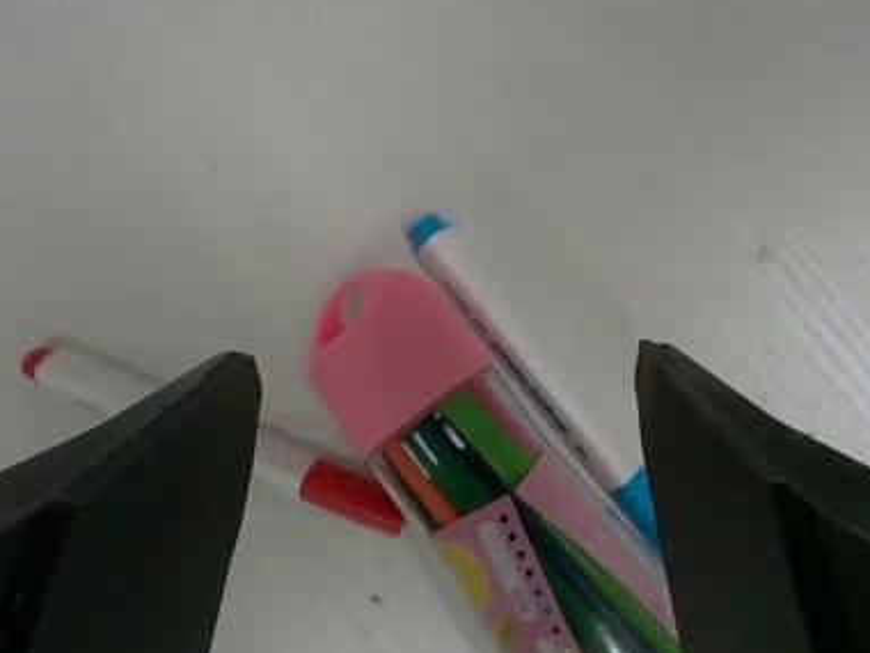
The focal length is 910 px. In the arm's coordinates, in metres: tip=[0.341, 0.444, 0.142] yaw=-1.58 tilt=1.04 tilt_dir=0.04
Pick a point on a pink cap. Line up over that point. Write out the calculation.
Pink cap: at (394, 349)
Where the gripper would land: (486, 378)
Gap right in the image ≈ -0.022 m
Gap up in the image ≈ 0.007 m
Image right, in the arm's axes = (cos(yaw), sin(yaw)) = (cos(-1.58), sin(-1.58)) = (-0.009, -1.000)
Image up, in the arm's axes = (-sin(yaw), cos(yaw)) = (1.000, -0.009)
Move = gap right · image right + gap up · image up = -0.022 · (-0.009, -1.000) + 0.007 · (1.000, -0.009) = (0.007, 0.022) m
Goal = tip + move = (0.341, 0.444) + (0.007, 0.022) = (0.348, 0.466) m
Distance to move = √(0.007² + 0.022²) = 0.023 m
Lined up before the move (within 0.02 m)? 0.023 ≥ 0.02, so no
